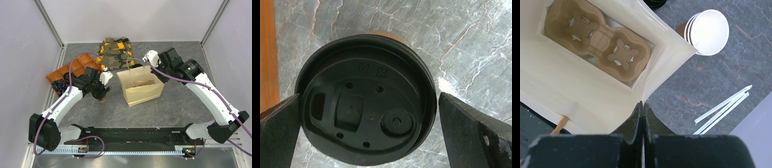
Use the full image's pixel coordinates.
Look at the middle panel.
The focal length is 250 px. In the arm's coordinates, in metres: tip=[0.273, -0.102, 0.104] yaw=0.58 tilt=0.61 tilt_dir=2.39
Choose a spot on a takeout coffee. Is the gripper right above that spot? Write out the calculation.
Takeout coffee: pixel (364, 125)
Spot straight below the gripper: (370, 100)
Offset right in the image ≈ -0.001 m
Offset up in the image ≈ -0.009 m
Image right, in the arm's axes = (cos(yaw), sin(yaw)) = (cos(0.58), sin(0.58)) = (0.836, 0.548)
Image up, in the arm's axes = (-sin(yaw), cos(yaw)) = (-0.548, 0.836)
Move = offset right × image right + offset up × image up = -0.001 × (0.836, 0.548) + (-0.009) × (-0.548, 0.836) = (0.004, -0.008) m
New position = tip + move = (0.273, -0.102) + (0.004, -0.008) = (0.277, -0.110) m
Distance to move = √(0.004² + (-0.008)²) = 0.009 m
Lined up (within 0.02 m)? 0.009 < 0.02, so yes
